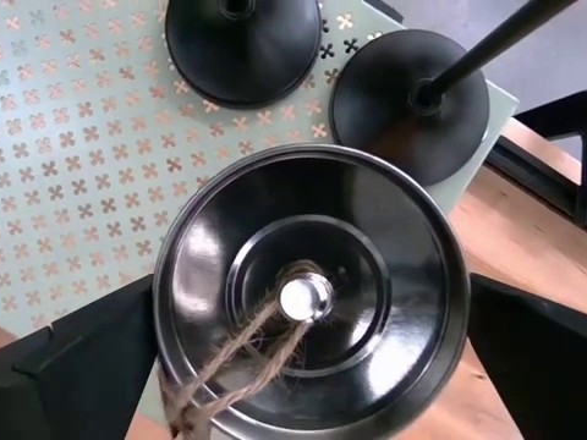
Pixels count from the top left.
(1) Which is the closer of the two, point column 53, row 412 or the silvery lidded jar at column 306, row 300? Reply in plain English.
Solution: Looks like point column 53, row 412.
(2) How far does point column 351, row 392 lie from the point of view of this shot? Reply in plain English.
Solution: That's 98 mm.
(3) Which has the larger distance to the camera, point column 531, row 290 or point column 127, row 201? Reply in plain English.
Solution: Point column 531, row 290, it's more distant.
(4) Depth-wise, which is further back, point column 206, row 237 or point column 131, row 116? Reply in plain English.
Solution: Point column 131, row 116, by depth.
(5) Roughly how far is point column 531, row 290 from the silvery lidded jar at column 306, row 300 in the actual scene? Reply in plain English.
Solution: That's roughly 308 mm.
